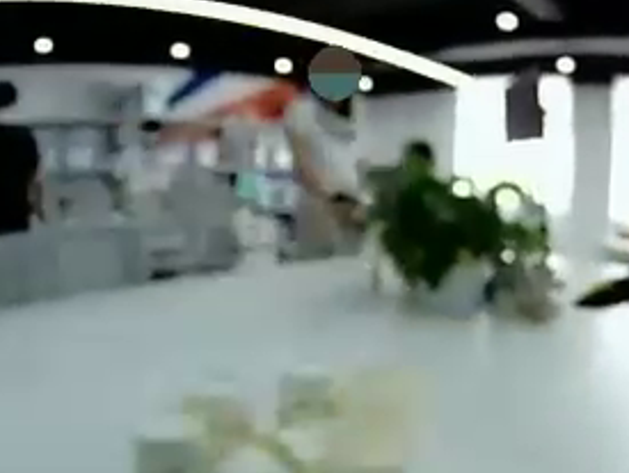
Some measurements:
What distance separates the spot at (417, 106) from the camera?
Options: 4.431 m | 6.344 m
6.344 m
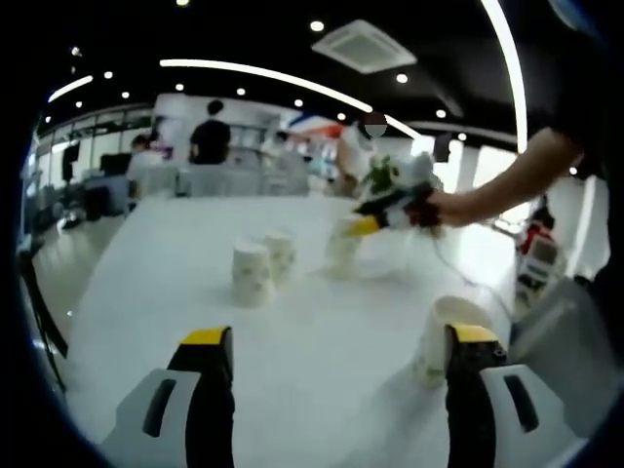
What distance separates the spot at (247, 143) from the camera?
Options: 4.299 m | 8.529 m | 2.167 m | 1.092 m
4.299 m
